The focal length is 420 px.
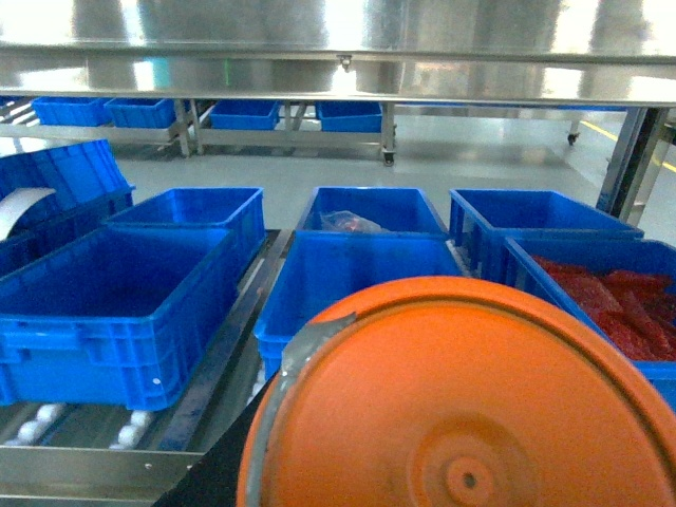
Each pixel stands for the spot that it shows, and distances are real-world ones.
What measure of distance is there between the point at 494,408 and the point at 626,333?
2.610 feet

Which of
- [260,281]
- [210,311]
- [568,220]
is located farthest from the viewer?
[568,220]

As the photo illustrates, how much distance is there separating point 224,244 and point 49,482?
50.0cm

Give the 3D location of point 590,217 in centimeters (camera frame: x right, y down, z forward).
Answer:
(66.3, -12.3, 113.6)

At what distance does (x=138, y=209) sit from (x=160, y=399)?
69.1 cm

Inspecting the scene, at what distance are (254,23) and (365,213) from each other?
3.603 feet

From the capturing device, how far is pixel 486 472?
0.279 ft

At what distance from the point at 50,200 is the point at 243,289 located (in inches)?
20.60

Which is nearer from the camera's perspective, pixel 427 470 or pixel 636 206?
pixel 427 470

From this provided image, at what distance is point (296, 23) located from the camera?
29.5 centimetres

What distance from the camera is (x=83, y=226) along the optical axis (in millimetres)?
1147

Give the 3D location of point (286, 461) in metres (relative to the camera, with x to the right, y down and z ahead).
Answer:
(-0.012, 0.042, 0.089)

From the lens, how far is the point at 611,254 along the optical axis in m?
0.93

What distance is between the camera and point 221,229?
3.155ft

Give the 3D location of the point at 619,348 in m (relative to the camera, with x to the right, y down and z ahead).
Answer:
(0.452, 0.141, 0.693)

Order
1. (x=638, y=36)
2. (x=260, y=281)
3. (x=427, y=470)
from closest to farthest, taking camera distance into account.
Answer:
(x=427, y=470) → (x=638, y=36) → (x=260, y=281)

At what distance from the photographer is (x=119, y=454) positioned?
55.6 centimetres

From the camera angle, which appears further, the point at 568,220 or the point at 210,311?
the point at 568,220

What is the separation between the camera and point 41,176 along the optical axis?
3.372 feet

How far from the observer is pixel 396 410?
0.10 m

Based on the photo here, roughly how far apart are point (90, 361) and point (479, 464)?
660 mm

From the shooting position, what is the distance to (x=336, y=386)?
9.8 centimetres

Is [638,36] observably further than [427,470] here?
Yes
